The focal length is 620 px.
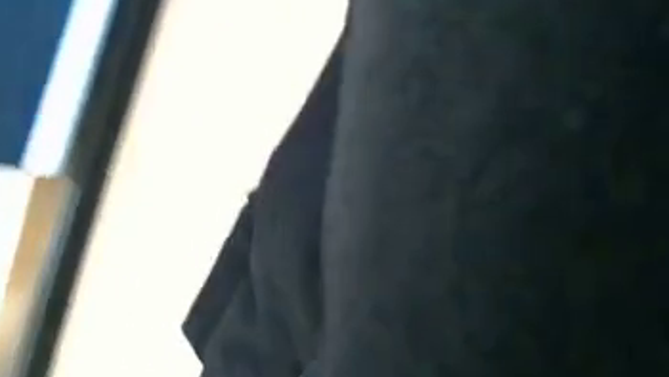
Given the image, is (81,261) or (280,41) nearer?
(280,41)

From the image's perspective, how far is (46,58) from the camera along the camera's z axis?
1.247ft

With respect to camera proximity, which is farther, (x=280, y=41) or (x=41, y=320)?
(x=41, y=320)

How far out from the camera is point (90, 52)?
39.8 centimetres

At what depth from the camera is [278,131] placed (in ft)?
0.916

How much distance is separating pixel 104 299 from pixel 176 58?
0.497ft

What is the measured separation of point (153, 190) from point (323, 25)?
14.6cm

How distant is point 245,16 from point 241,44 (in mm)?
15

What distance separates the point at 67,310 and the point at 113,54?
0.562 feet

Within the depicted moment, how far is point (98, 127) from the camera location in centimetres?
40.3

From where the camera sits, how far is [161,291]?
1.059 ft

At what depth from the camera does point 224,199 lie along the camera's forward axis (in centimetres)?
29.8

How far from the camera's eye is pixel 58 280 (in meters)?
0.404

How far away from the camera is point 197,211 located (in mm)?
314

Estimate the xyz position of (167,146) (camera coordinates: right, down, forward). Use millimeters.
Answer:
(-96, -23, 355)

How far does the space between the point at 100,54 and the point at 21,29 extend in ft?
0.160

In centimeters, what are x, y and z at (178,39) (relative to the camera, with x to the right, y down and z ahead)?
(-9.3, -8.8, 37.6)

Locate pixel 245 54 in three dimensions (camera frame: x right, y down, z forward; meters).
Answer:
(-0.045, -0.066, 0.316)

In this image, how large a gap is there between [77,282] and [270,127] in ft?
0.680

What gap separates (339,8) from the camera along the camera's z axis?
270mm
